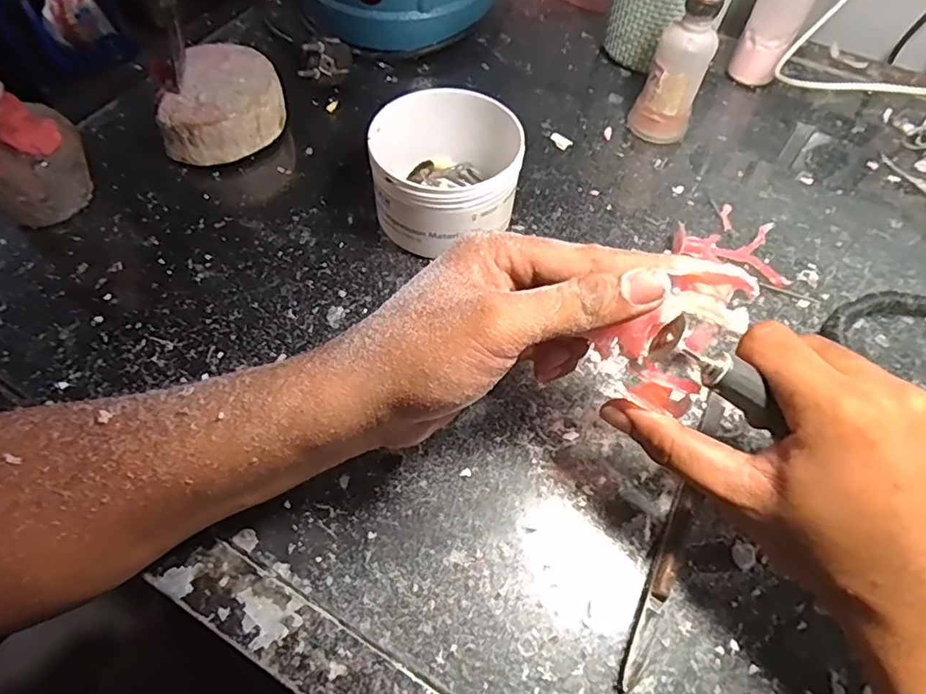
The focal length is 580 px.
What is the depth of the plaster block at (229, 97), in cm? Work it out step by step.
Endpoints: (156, 111), (286, 111)
True size ≈ 9.6 cm
Size in pixels = 286 − 156 = 130 px
Depth = focal length × true size / size in pixels = 580 × 9.6 / 130 = 42.8 cm
